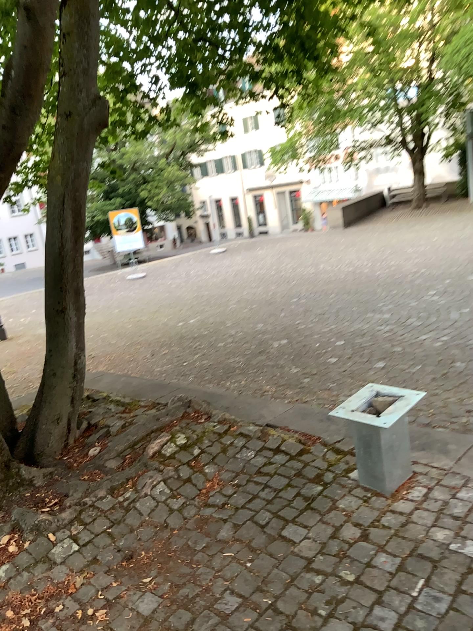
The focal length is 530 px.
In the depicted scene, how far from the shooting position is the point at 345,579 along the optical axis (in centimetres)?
197

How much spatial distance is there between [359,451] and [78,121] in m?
2.41

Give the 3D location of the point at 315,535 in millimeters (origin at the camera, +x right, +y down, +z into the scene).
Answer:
(330, 935, 2221)

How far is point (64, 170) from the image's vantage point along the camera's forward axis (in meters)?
3.17

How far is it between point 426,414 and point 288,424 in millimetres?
985

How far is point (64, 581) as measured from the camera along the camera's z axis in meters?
2.23

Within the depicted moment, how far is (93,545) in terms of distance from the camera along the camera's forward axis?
2.40 metres

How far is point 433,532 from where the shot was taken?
213 cm

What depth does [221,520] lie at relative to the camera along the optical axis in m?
2.43

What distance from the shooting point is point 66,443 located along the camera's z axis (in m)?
3.30

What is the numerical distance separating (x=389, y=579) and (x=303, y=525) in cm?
45

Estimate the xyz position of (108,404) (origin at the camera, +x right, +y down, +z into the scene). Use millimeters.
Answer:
(-945, 663, 3846)

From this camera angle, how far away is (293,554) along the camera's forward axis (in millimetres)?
2139

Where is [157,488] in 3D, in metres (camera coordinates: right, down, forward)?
(-0.41, 0.90, 2.72)

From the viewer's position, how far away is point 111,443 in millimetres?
3215

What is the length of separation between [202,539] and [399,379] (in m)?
2.47

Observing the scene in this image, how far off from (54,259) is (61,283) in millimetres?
156

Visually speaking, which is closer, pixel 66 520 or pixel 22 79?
pixel 22 79

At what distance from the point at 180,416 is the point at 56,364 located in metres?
0.84
